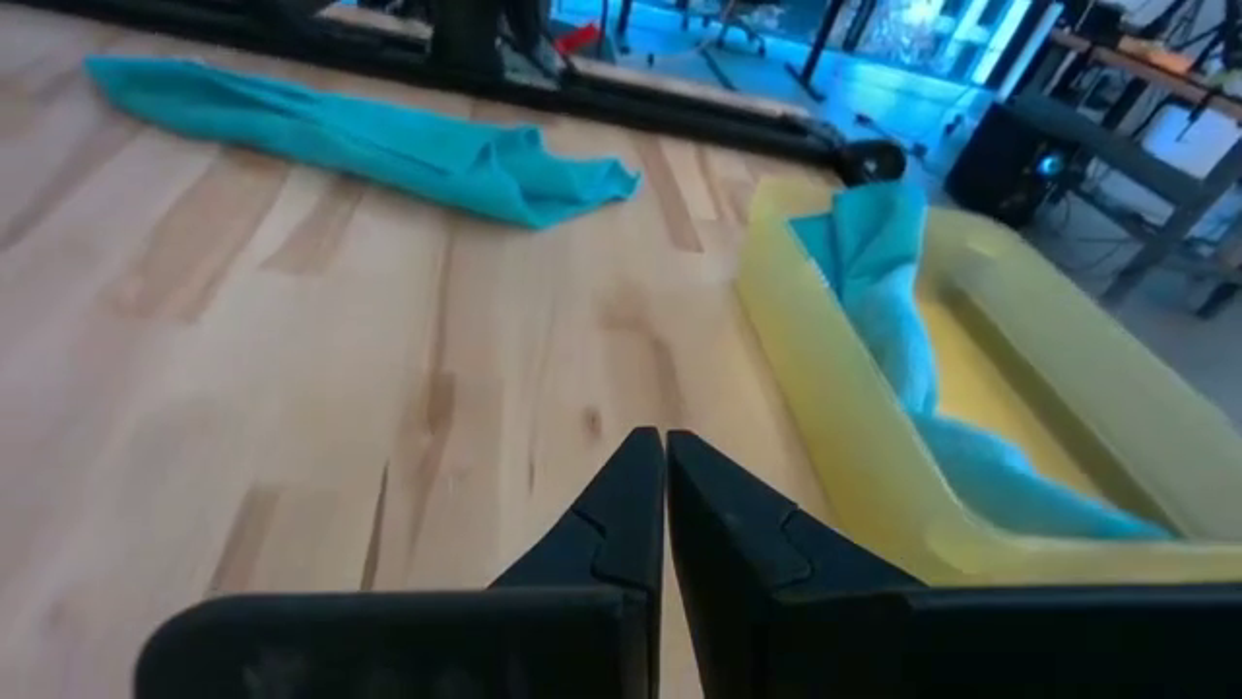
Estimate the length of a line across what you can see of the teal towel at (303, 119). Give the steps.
Actual span ≈ 33.4 cm
Edges: (87, 65), (621, 199)
Span in the image = sqrt((621 - 87)^2 + (199 - 65)^2) = 551 px
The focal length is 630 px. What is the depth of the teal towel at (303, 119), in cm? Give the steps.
Distance = focal length * actual span / span in the image = 630 * 33.4 / 551 = 38.2 cm
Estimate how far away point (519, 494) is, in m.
0.237
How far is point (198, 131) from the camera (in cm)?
37.0
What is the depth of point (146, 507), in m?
0.197
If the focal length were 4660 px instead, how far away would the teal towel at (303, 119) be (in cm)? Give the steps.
Distance = focal length * actual span / span in the image = 4660 * 33.4 / 551 = 282.5 cm
